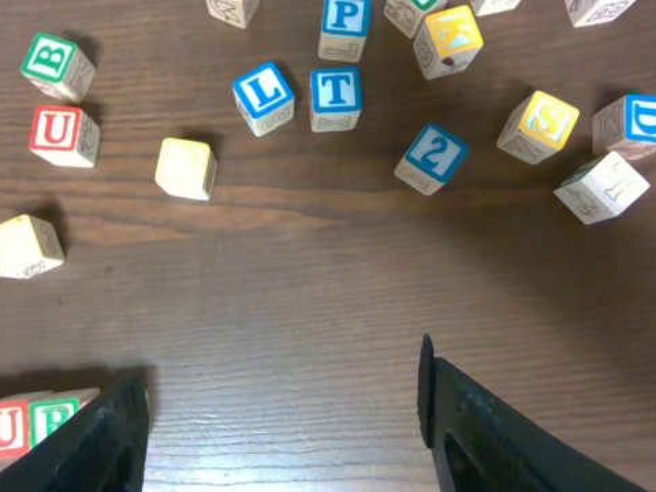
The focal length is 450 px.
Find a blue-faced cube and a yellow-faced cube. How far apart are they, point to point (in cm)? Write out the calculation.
Blue-faced cube: at (261, 90), depth ~ 27.9 cm
Yellow-faced cube: at (25, 250), depth ~ 26.7 cm
Offset across the image ~ 17.4 cm
Depth offset = 27.9 - 26.7 = 1.2 cm
Straight-line distance = sqrt(offset across the image**2 + depth offset**2) = sqrt(17.4**2 + 1.2**2) = 17.4 cm
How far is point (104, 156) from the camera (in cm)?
30.6
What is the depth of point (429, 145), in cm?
27.0
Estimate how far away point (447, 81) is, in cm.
30.8
